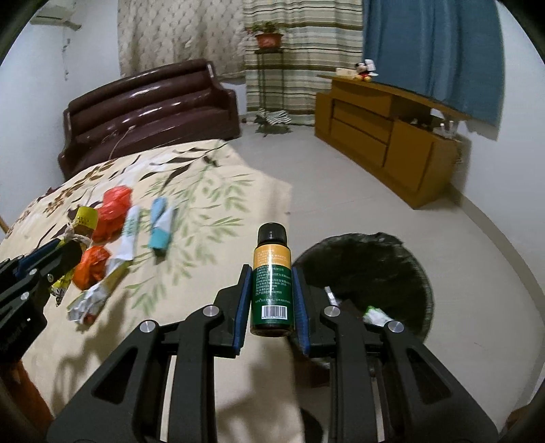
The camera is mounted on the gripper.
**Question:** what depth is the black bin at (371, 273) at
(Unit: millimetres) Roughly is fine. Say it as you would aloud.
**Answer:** Three hundred forty-five millimetres

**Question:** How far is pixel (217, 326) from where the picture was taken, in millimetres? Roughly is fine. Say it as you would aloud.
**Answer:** Seventy-two millimetres

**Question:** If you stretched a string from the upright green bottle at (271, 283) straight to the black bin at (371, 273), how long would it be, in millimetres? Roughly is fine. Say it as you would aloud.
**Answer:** Three hundred eleven millimetres

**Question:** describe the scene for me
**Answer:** A robot gripper is in a living room with a table covered by a leaf-patterned cloth with assorted items on it, a round black bin on the floor, a dark leather sofa and a wooden cabinet.

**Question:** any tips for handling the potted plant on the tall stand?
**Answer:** keep it upright, don't tip the stand

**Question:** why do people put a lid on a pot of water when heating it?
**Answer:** so it boils faster

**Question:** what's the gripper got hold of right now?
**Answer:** a small dark bottle with a black cap

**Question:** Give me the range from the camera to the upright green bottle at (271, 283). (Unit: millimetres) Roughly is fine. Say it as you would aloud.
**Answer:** One hundred one millimetres

